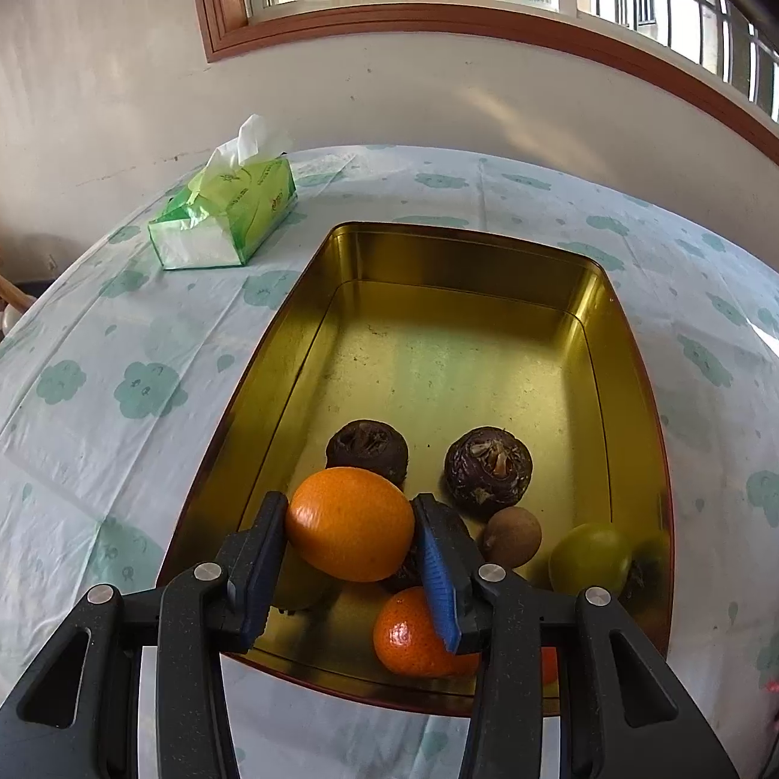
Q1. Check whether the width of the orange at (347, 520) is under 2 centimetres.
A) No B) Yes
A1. A

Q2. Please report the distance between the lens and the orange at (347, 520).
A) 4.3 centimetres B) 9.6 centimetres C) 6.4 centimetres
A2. B

